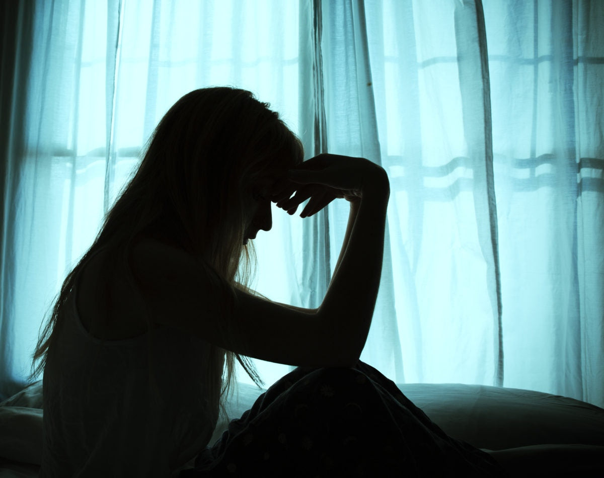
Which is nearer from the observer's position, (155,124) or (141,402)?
(141,402)

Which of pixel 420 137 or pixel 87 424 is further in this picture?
pixel 420 137

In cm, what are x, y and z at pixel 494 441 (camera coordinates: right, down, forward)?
(41, 43, 94)

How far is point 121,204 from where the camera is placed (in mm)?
681

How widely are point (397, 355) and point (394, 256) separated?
0.36m

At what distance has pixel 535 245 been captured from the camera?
158 centimetres

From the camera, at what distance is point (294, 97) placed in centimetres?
169

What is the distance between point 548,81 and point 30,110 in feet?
6.71

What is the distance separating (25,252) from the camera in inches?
72.6

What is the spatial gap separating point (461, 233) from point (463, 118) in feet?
1.37

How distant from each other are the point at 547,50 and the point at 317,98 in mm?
845

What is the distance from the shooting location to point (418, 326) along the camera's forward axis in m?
1.60

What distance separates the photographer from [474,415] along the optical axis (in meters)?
1.01

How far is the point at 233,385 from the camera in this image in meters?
1.00

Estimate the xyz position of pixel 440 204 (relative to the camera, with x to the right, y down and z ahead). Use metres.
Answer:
(0.51, -0.13, 1.61)

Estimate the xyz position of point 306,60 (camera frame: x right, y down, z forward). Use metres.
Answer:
(0.02, -0.68, 1.67)

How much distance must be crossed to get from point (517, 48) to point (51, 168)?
1889 mm

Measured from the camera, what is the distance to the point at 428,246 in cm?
161

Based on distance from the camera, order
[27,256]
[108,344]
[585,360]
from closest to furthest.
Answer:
[108,344] < [585,360] < [27,256]

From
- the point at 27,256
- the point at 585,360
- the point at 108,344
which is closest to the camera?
the point at 108,344

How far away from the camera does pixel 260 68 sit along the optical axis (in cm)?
171

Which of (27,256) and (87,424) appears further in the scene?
(27,256)

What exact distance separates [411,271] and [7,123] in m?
1.77
